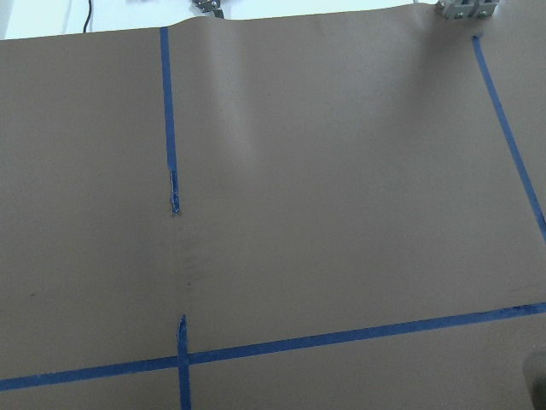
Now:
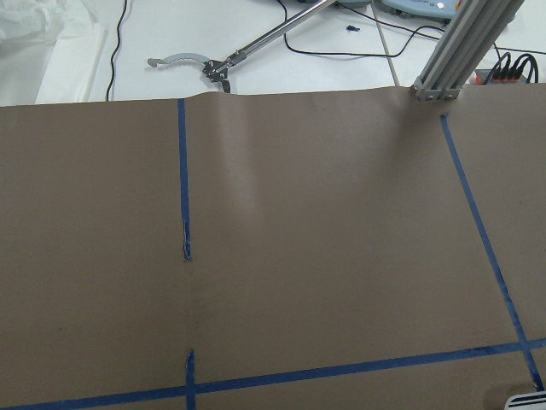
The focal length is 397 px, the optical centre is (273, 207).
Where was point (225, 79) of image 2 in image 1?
[218, 8]
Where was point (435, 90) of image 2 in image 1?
[466, 6]
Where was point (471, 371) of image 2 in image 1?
[509, 334]
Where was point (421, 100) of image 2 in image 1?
[449, 18]
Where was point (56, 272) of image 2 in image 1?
[26, 231]
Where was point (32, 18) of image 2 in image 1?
out of view
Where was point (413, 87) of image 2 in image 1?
[439, 4]
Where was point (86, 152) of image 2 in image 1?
[55, 93]
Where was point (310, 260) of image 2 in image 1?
[318, 210]
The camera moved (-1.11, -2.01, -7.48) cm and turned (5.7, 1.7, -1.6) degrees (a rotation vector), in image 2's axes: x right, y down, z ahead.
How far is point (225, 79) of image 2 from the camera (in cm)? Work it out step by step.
Match in image 1: (218, 8)
Lens distortion: small
With the camera's turn undone = (218, 8) rotated by (-5.7, -1.7, 1.6) degrees = (213, 53)
Shift in y = 53 - 79 = -26 px
Pixels from centre = 53 - 207 = -154 px
Depth = (focal length * move down - pixels from centre * move ahead) / shift = (397 * (-2.01) - (-154) * (-7.48)) / (-26) = (-797.97 - 1151.92) / (-26) = -1949.89 / (-26) = 75.0 cm
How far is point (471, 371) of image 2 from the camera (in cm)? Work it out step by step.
Match in image 1: (509, 334)
Lens distortion: small
With the camera's turn undone = (509, 334) rotated by (-5.7, -1.7, 1.6) degrees = (498, 383)
Shift in x = 498 - 471 = 27 px
Pixels from centre = 498 - 273 = 225 px
Depth = (focal length * move right - pixels from centre * move ahead) / shift = (397 * (-1.11) - 225 * (-7.48)) / 27 = (-440.67 - (-1683)) / 27 = 1242.33 / 27 = 46.0 cm
